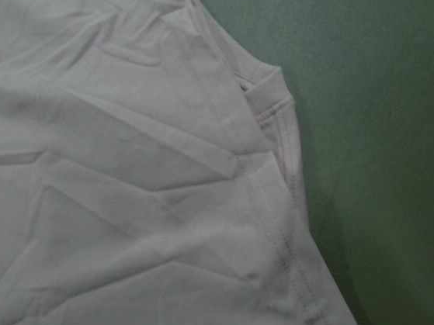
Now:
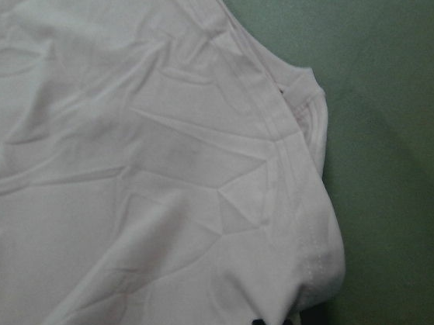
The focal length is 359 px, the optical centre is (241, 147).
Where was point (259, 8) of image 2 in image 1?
[246, 40]
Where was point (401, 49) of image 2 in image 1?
[428, 99]
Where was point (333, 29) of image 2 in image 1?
[339, 70]
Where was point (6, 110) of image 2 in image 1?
out of view
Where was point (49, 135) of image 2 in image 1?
out of view
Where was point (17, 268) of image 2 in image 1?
out of view
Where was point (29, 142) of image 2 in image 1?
out of view
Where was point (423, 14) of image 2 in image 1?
out of view
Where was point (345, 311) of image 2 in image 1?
out of view
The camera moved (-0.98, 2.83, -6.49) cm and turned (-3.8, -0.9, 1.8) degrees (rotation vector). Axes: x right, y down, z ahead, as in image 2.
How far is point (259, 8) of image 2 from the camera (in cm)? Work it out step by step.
In image 1: (246, 40)
Lens distortion: small
Without the rotation = (246, 40) rotated by (3.8, 0.9, -1.8) degrees = (248, 13)
Parallax in x = 248 - 259 = -11 px
Pixels from centre = 248 - 241 = 7 px
Depth = (focal length * move right - pixels from centre * move ahead) / parallax = (359 * (-0.98) - 7 * (-6.49)) / (-11) = (-351.82 - (-45.43)) / (-11) = -306.39 / (-11) = 27.9 cm
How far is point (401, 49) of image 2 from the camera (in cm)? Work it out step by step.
In image 1: (428, 99)
Lens distortion: small
Without the rotation = (428, 99) rotated by (3.8, 0.9, -1.8) degrees = (435, 68)
Parallax in x = 435 - 401 = 34 px
Pixels from centre = 435 - 241 = 194 px
Depth = (focal length * move right - pixels from centre * move ahead) / parallax = (359 * (-0.98) - 194 * (-6.49)) / 34 = (-351.82 - (-1259.06)) / 34 = 907.24 / 34 = 26.7 cm
